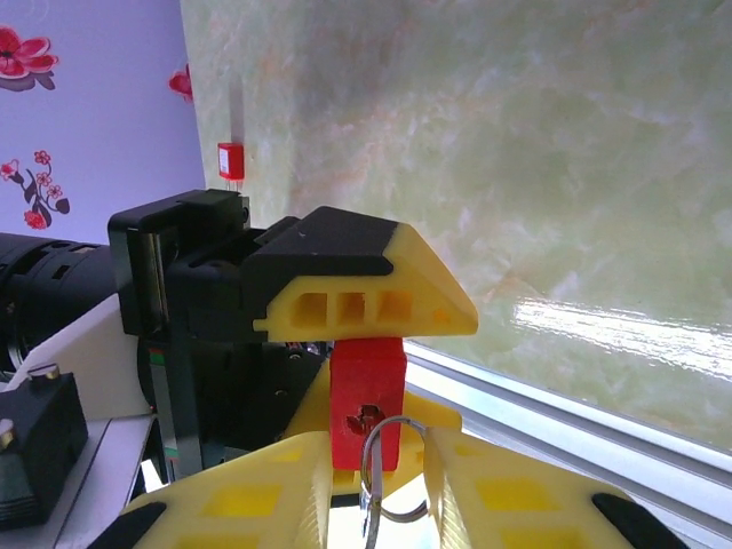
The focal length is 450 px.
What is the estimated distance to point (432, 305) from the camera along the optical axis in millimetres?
125

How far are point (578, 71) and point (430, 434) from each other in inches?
9.33

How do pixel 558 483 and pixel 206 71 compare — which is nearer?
pixel 558 483

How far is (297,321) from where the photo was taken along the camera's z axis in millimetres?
121

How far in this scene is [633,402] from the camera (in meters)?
0.256

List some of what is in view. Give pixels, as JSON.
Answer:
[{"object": "key ring", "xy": [383, 469]}]

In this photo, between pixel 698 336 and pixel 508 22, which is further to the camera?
pixel 508 22

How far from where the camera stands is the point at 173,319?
0.119 meters

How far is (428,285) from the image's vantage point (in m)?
0.123

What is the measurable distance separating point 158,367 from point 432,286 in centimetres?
8.1

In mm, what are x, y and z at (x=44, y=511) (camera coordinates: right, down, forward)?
(-59, 43, 80)

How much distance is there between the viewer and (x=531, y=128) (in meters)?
0.271

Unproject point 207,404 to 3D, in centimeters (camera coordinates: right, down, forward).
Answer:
(-4.9, 3.9, 13.5)

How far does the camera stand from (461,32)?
0.972 feet

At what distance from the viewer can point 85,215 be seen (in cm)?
70.1

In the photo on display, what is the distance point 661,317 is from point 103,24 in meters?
0.833

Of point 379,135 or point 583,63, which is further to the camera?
point 379,135

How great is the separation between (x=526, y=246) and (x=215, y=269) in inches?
8.88
